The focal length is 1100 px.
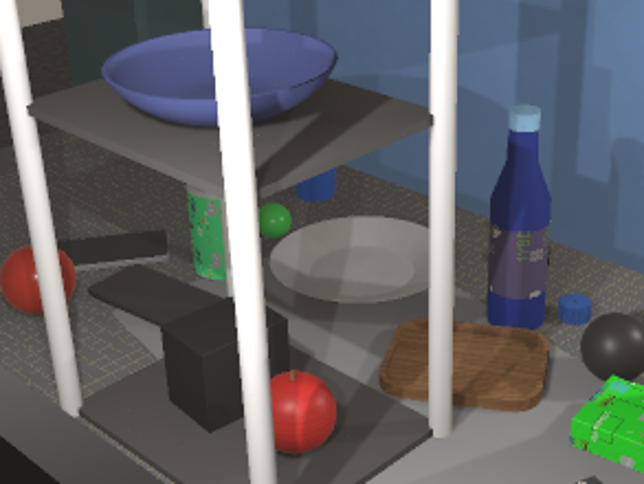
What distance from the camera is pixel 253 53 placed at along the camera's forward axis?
92.9 cm

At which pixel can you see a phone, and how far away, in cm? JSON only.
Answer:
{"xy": [150, 295], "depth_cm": 120.9}

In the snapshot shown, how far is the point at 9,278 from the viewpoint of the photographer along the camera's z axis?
116.3 centimetres

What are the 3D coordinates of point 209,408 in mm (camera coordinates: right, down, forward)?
(-98, 146, 974)

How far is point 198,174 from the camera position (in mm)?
757

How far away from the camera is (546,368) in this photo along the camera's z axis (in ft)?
3.45

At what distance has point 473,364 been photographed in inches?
42.25

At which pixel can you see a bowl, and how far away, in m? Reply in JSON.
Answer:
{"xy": [194, 73], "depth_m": 0.919}

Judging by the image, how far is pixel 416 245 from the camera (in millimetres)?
1283

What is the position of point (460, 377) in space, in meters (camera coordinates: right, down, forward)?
(0.133, 0.130, 1.054)

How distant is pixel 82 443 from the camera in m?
0.33

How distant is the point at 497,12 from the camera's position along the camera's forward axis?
57.25 inches
